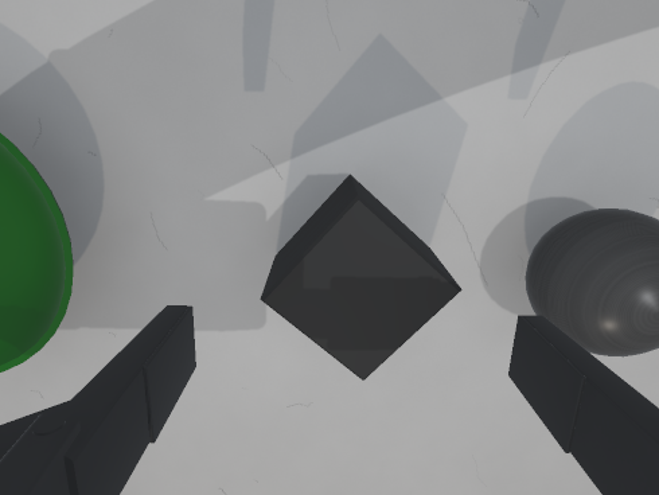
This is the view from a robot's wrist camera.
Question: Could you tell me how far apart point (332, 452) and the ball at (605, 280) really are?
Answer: 15.7 cm

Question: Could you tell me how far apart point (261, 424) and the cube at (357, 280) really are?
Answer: 12.0 cm

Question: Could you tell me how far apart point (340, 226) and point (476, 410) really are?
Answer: 14.1 cm

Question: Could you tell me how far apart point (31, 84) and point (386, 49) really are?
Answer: 14.1 cm

